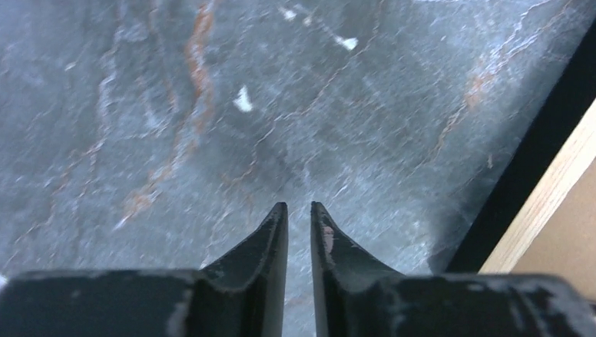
Question: How far off is point 71,183 from whoever took this picture, in inches? Number only.
Answer: 6.3

Question: How far off is point 255,78 from whoever took this picture, in inches? Number only.
Answer: 5.2

Question: How far off is point 82,126 from whoever took this picture, in inches? Number only.
Answer: 5.7

Question: How far off is point 594,189 from whoever took this picture, in inches? Number only.
Answer: 5.7

Question: How far off is point 200,215 from whoever took this picture, in inches? Number only.
Answer: 6.6

Question: How far off is point 322,70 from whoever took this picture, in inches? Number only.
Answer: 5.1

Question: How far is point 289,44 from where the picture was taken, in inches? Number only.
Answer: 5.0

